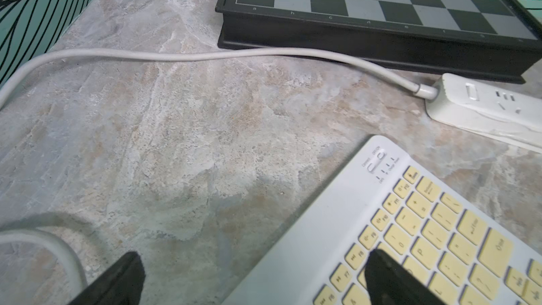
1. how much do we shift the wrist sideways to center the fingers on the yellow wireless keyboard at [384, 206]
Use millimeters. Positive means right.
+101
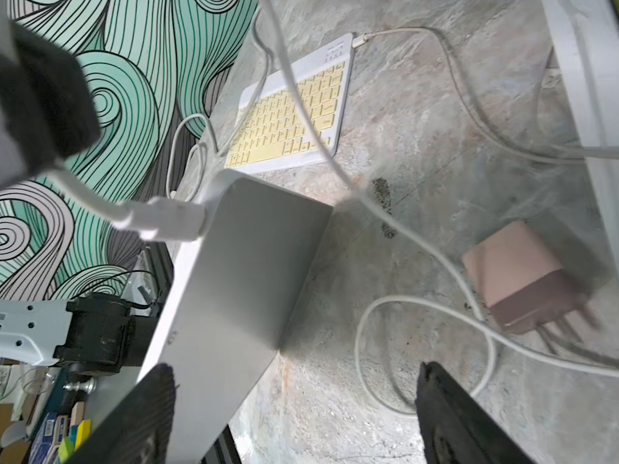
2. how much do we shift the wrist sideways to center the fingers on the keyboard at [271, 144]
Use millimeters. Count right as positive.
-26
